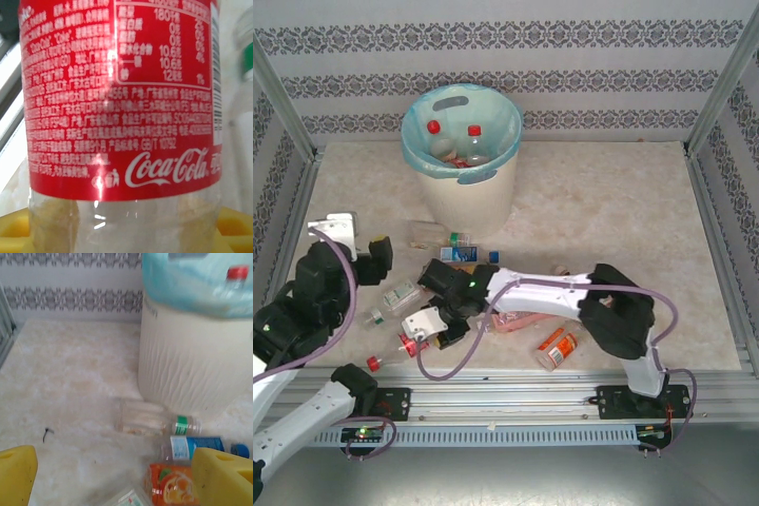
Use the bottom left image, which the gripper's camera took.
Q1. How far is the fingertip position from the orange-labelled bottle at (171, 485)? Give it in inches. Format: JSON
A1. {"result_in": 10.4}

